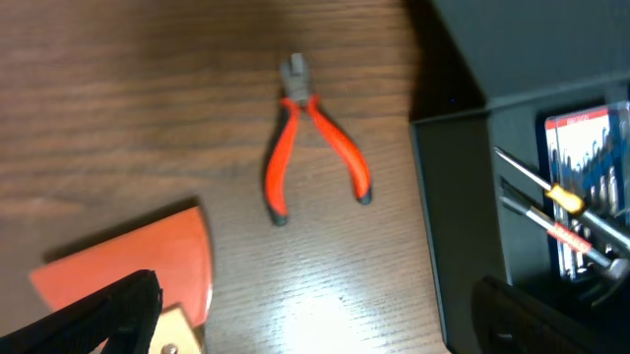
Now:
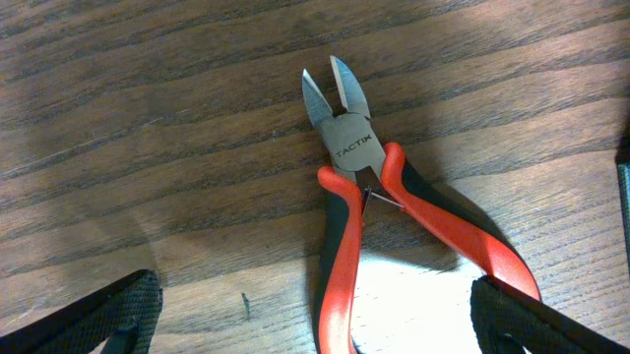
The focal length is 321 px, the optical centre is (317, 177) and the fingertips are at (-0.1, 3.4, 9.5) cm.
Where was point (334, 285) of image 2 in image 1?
[276, 156]
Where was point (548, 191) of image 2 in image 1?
[380, 131]
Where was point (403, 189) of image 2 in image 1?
[316, 112]
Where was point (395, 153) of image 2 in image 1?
[315, 98]
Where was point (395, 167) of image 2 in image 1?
[314, 101]
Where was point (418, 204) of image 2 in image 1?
[321, 121]
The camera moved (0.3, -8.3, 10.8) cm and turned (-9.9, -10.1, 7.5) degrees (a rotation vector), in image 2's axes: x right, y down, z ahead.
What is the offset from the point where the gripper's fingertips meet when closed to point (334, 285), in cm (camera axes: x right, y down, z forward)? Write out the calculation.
In image 1: (276, 156)
Lens distortion: small
With the camera's turn undone = (276, 156) rotated by (9.9, 10.1, -7.5) degrees = (326, 101)
Disparity in y = 101 - 285 = -184 px
Pixels from centre = 101 - 177 = -76 px
Depth = (focal length * move down - pixels from centre * move ahead) / disparity = (321 * (-8.3) - (-76) * 10.8) / (-184) = (-2664.3 - (-820.8)) / (-184) = -1843.5 / (-184) = 10.0 cm
Right of the camera = (x - centre x) * depth / focal length = (334 - 317) * 10.0 / 321 = 0.5 cm
Down from the camera = (y - centre y) * depth / focal length = (285 - 177) * 10.0 / 321 = 3.4 cm
Offset = (right, down, depth) - fingertips = (0.5, 3.4, 10.0) - (-0.1, 3.4, 9.5) = (0.6, 0.0, 0.5) cm
If I closed now, would that point be between the fingertips? yes
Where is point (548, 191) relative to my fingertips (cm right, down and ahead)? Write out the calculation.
In image 1: (380, 131)
Lens distortion: small
With the camera's turn undone = (380, 131) rotated by (9.9, 10.1, -7.5) degrees = (435, 56)
Disparity in y = 56 - 191 = -135 px
Pixels from centre = 56 - 177 = -121 px
Depth = (focal length * move down - pixels from centre * move ahead) / disparity = (321 * (-8.3) - (-121) * 10.8) / (-135) = (-2664.3 - (-1306.8)) / (-135) = -1357.5 / (-135) = 10.1 cm
Right of the camera = (x - centre x) * depth / focal length = (548 - 317) * 10.1 / 321 = 7.3 cm
Down from the camera = (y - centre y) * depth / focal length = (191 - 177) * 10.1 / 321 = 0.4 cm
Offset = (right, down, depth) - fingertips = (7.3, 0.4, 10.1) - (-0.1, 3.4, 9.5) = (7.4, -3.0, 0.6) cm
If I closed now, would that point be between the fingertips? no
